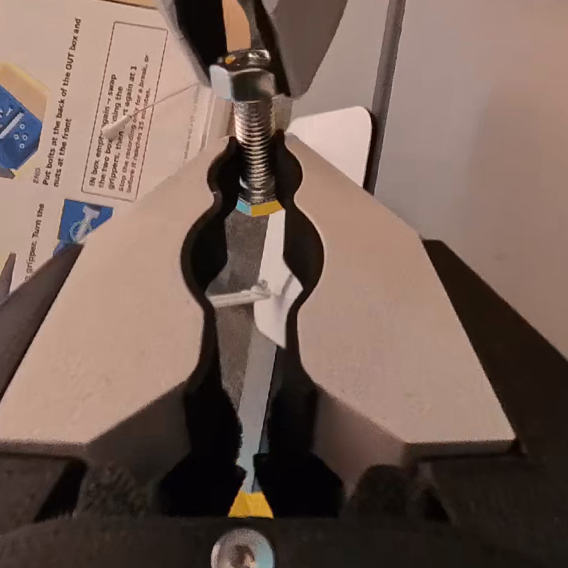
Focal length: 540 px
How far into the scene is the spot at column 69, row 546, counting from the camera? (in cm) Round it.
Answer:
6cm
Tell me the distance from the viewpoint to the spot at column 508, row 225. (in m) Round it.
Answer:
0.31m
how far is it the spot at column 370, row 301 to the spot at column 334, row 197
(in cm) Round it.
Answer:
3cm
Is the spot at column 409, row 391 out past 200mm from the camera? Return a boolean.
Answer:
false
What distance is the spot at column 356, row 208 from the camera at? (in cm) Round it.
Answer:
10cm
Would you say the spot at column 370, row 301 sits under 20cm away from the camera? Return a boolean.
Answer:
true
